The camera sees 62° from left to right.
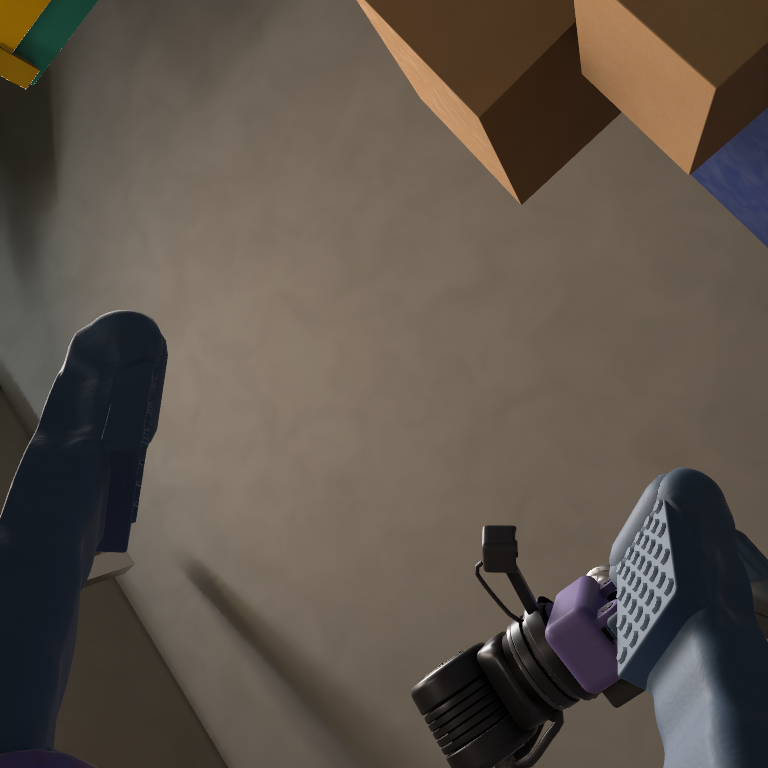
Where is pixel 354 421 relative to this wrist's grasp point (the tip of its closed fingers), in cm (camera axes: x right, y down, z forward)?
(-17.5, 20.4, 352.6)

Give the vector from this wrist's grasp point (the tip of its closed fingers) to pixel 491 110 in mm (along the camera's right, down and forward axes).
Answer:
(169, -453, 882)

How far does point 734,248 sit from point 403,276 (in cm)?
165.8

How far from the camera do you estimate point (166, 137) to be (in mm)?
4180

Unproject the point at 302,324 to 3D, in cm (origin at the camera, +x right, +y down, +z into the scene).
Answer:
(-48.9, -35.7, 379.4)

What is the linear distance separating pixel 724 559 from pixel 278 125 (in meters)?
4.167

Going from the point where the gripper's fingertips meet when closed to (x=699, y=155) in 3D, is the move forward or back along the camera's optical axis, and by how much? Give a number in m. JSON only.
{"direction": "forward", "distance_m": 0.679}

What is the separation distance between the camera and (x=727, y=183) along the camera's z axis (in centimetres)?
130.1

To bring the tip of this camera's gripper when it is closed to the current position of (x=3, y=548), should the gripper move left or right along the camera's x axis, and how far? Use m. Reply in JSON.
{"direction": "left", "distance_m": 0.048}

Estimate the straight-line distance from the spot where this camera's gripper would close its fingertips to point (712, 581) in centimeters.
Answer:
6.2

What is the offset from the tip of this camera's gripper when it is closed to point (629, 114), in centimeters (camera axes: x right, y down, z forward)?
(34.0, -39.2, 75.3)

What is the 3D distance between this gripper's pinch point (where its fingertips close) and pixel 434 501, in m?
3.419

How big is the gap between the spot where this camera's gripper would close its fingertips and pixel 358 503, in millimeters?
3572

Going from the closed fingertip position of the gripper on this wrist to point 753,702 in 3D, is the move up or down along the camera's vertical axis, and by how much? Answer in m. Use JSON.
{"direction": "down", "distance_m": 0.030}

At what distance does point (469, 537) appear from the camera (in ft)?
11.191

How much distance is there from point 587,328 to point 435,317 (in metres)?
0.808

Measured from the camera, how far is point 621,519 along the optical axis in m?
3.149

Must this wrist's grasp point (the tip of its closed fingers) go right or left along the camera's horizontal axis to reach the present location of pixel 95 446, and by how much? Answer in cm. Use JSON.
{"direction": "left", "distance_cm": 4.6}

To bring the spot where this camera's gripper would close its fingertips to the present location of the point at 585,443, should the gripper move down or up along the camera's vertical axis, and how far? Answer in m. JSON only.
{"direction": "down", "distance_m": 0.289}

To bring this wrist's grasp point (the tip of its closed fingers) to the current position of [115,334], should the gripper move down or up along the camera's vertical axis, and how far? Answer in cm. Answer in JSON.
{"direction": "up", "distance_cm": 2.2}
